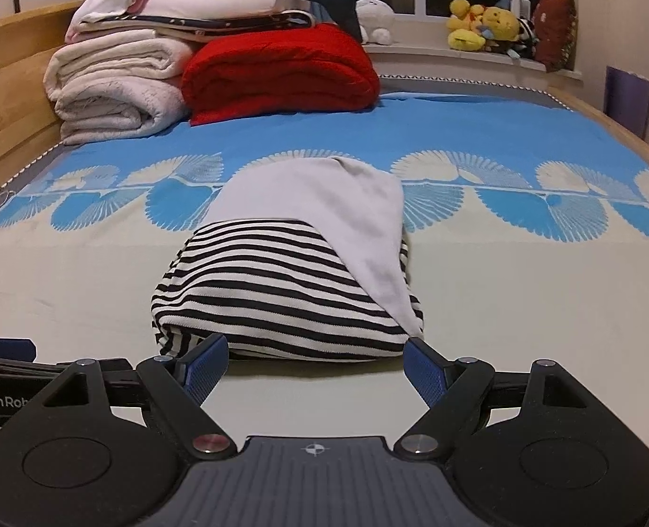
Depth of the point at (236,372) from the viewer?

~0.309 metres.

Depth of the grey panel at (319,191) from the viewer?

~0.396 metres.

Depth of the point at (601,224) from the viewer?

~0.461 metres.

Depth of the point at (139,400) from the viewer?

~0.078 metres.

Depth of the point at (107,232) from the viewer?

~0.534 metres.

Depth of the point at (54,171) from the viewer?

~0.820 metres.

